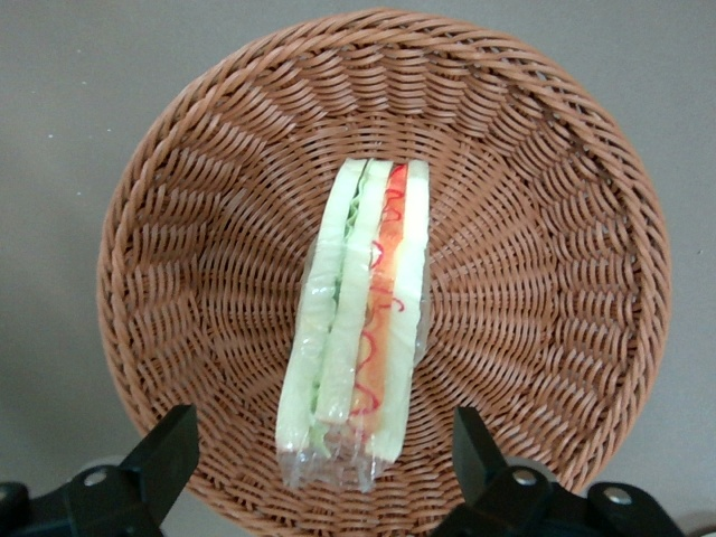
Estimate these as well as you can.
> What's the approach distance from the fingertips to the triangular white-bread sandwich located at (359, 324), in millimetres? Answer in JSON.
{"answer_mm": 17}
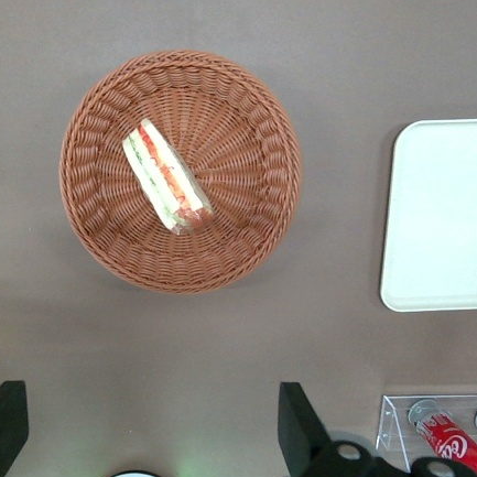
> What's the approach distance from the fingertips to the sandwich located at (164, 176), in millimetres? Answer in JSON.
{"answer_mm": 333}
